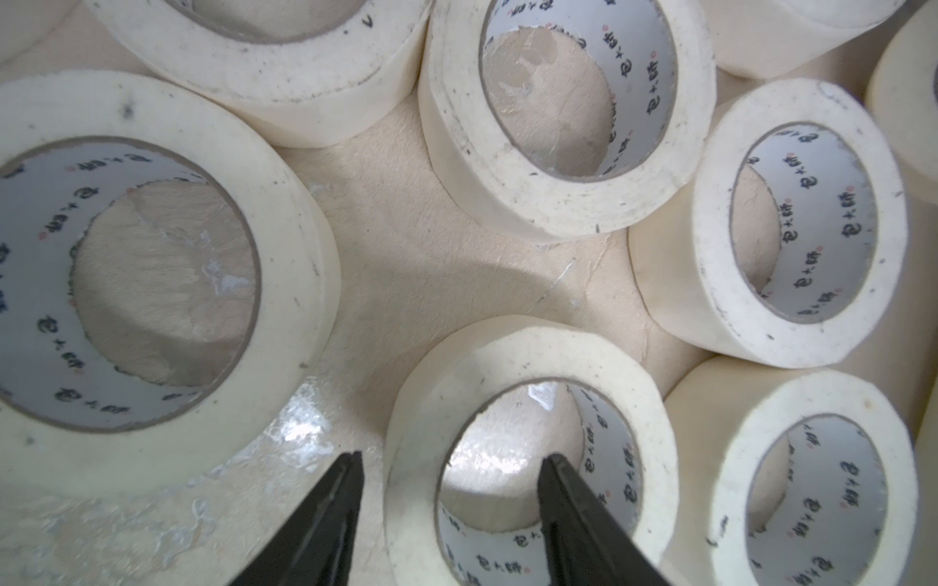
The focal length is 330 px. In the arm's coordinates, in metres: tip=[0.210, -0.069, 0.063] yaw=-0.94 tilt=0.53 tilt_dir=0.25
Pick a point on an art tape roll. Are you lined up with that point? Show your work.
Art tape roll: at (99, 133)
Where the gripper would land: (451, 458)
Gap right in the image ~ -0.100 m
Gap up in the image ~ 0.092 m
Image right, in the arm's axes = (cos(yaw), sin(yaw)) = (cos(-0.94), sin(-0.94)) = (0.590, -0.808)
Image up, in the arm's axes = (-sin(yaw), cos(yaw)) = (0.808, 0.590)
Move = gap right * image right + gap up * image up = -0.100 * (0.590, -0.808) + 0.092 * (0.808, 0.590) = (0.015, 0.135) m
Goal = tip + move = (0.210, -0.069) + (0.015, 0.135) = (0.225, 0.066) m
Length of the move = sqrt(0.015**2 + 0.135**2) = 0.136 m
Lined up (within 0.02 m)? 0.136 >= 0.02, so no
